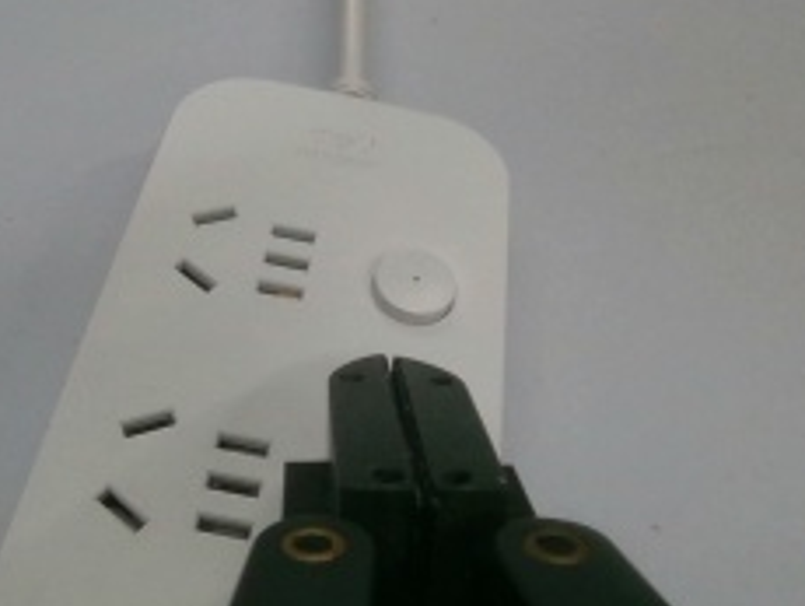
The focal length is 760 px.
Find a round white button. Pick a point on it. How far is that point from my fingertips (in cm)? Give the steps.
Where the fingertips would meet: at (376, 432), depth ≈ 11.4 cm
Round white button: at (411, 274), depth ≈ 13.0 cm
Forward = object depth - fingertip depth = 13.0 - 11.4 = 1.6 cm
Right of the fingertips ≈ 0.7 cm
Down from the fingertips ≈ -2.6 cm
Distance = √(forward² + right² + down²) = √(1.6² + 0.7² + (-2.6)²) = 3.1 cm
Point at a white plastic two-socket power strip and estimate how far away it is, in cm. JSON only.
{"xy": [313, 253], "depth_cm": 13.2}
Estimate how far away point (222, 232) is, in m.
0.132
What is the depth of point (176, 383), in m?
0.116
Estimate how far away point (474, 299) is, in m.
0.132
